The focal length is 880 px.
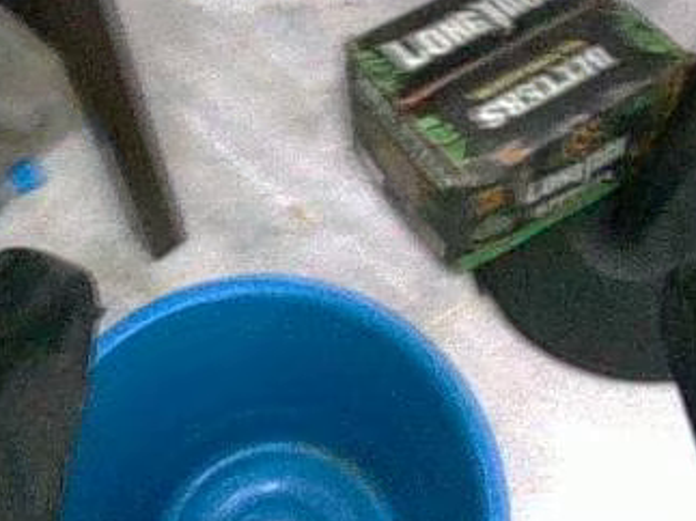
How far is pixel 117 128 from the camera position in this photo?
2.116 feet

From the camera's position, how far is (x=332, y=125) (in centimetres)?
87.5

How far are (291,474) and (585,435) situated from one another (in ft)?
0.805

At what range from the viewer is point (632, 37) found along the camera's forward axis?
2.365ft

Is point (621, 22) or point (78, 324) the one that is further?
point (621, 22)

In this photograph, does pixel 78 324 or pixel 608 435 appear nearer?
pixel 78 324

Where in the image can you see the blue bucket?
[281,494]

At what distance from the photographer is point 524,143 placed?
67.9 centimetres

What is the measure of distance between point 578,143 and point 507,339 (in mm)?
184

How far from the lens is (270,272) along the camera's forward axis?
0.806 meters

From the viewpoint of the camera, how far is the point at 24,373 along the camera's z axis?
7.8 centimetres

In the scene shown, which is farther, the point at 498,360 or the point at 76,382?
the point at 498,360

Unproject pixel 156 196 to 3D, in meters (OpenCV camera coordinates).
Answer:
(-0.164, -0.054, 0.740)

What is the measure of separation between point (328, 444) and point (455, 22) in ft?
1.218

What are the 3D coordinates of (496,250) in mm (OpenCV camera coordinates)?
(130, -8, 778)

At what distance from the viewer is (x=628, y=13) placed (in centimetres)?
73.4

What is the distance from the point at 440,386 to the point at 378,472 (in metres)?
0.211

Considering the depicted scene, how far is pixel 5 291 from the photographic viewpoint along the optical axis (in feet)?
0.277
